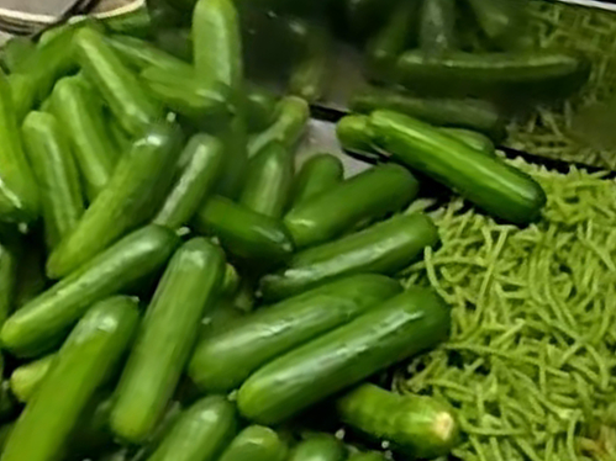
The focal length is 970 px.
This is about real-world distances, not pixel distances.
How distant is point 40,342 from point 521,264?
0.277 metres

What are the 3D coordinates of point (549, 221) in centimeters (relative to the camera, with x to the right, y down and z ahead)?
(14.9, -0.6, 59.1)

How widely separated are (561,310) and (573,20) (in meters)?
0.244

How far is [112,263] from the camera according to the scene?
0.528 meters

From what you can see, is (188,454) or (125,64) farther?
(125,64)

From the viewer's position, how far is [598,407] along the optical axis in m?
0.521

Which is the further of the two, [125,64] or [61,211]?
[125,64]

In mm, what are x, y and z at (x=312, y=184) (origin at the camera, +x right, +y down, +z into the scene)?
(4, -30, 624)

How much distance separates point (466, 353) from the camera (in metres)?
0.541

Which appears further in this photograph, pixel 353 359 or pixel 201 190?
pixel 201 190

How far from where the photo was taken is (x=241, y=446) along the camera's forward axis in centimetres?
49.8

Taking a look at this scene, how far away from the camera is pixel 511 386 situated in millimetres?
523

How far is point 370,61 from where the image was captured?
70.3 centimetres

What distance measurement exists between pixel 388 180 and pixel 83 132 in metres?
0.188

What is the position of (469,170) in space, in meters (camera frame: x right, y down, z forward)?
(0.102, -0.038, 0.605)

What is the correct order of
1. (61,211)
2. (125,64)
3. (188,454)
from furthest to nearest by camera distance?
(125,64) → (61,211) → (188,454)

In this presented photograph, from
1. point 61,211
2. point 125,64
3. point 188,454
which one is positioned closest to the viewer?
point 188,454

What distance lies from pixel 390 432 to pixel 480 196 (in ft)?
0.582

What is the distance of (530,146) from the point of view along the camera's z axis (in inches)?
25.63

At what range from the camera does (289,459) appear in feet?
1.656

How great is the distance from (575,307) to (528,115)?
0.156 meters

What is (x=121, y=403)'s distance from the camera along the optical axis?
502 mm

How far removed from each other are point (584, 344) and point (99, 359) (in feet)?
0.856
